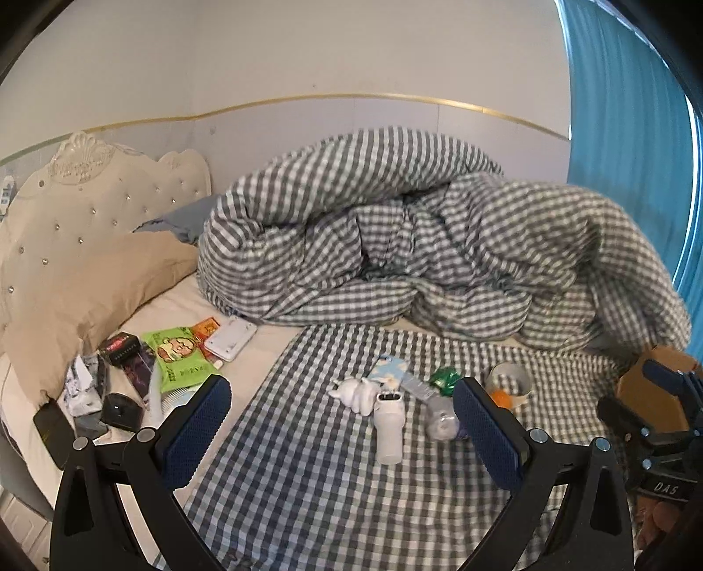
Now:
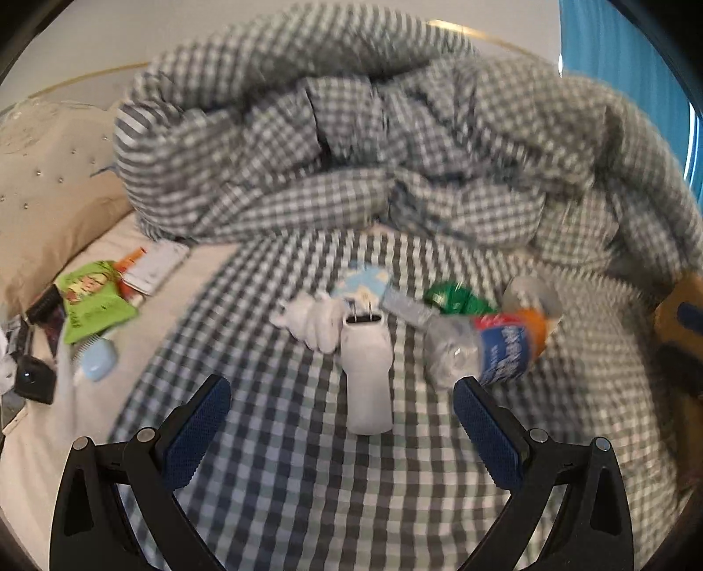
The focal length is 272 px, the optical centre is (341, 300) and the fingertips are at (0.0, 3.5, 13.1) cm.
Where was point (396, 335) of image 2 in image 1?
[408, 406]
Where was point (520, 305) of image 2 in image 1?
[500, 384]
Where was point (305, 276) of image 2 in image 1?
[349, 361]
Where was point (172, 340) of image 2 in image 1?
[259, 401]
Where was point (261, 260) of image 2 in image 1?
[317, 347]
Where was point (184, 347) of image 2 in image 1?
[270, 406]
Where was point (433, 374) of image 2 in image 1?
[429, 431]
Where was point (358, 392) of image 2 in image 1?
[383, 439]
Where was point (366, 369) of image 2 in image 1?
[388, 426]
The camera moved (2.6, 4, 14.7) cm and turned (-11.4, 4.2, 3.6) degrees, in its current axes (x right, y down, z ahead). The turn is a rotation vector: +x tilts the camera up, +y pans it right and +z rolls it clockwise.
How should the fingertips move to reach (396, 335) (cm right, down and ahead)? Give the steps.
In image 1: (408, 406)
Lens distortion: small
Without the rotation = (408, 406) rotated by (11.4, -4.2, -3.6) degrees = (389, 343)
Disparity in y = 343 - 335 = 8 px, too small to triangulate
Depth ~ 25.7 cm
Right of the camera = (x - centre x) * depth / focal length = (396 - 341) * 25.7 / 272 = 5.2 cm
Down from the camera = (y - centre y) * depth / focal length = (335 - 300) * 25.7 / 272 = 3.3 cm
Offset = (right, down, depth) - fingertips = (5.2, 3.3, 25.7) - (0.0, 3.5, 13.1) = (5.2, -0.2, 12.6) cm
Between the fingers? no
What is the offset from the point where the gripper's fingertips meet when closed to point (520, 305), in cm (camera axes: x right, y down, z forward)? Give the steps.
In image 1: (500, 384)
Lens distortion: too large to triangulate
Depth ~ 25.9 cm
Right of the camera ~ 20.2 cm
Down from the camera ~ 0.5 cm
Offset = (right, down, depth) - fingertips = (20.2, 0.5, 25.9) - (0.0, 3.5, 13.1) = (20.2, -3.0, 12.8) cm
Between the fingers? no
